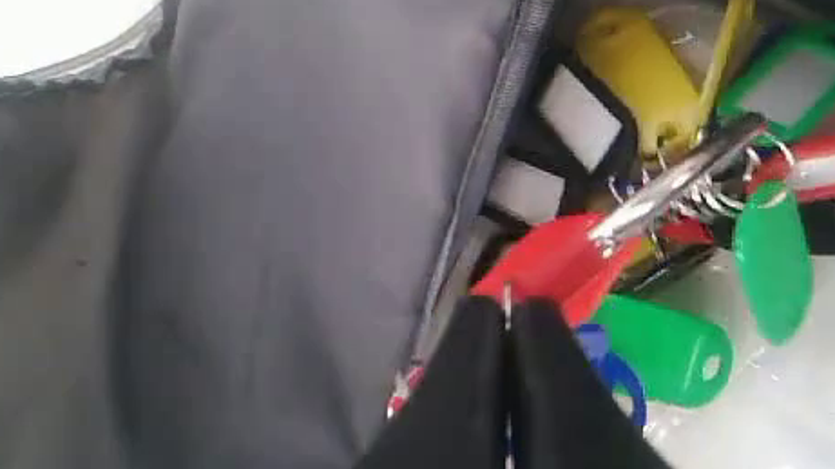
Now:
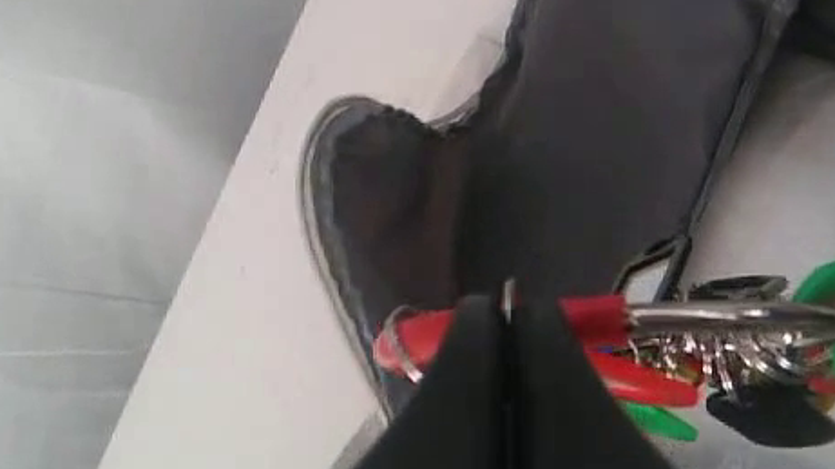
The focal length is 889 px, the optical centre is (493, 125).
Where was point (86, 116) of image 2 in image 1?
out of view
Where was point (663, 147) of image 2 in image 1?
[381, 160]
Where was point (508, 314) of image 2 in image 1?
on the gripper
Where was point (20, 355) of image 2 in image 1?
out of view
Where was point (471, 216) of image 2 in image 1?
[141, 215]
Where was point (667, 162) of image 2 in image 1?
[387, 187]
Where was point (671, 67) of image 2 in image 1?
[385, 15]
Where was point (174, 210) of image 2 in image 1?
out of view
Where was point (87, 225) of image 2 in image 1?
out of view
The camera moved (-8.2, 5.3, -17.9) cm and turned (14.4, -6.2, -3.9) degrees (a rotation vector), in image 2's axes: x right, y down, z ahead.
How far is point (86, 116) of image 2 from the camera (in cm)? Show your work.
Match in image 1: out of view, so can't triangulate
Depth by eye: about 65.9 cm
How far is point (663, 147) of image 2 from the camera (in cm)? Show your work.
Match in image 1: (381, 160)
Lens distortion: small
With the camera's turn undone = (381, 160) rotated by (-14.4, 6.2, 3.9) degrees = (466, 385)
Parallax in y = 385 - 147 = 238 px
Pixels from centre = 385 - 125 = 260 px
Depth = (focal length * move down - pixels from centre * move ahead) / parallax = (889 * 5.3 - 260 * (-17.9)) / 238 = (4711.7 - (-4654)) / 238 = 9365.7 / 238 = 39.4 cm
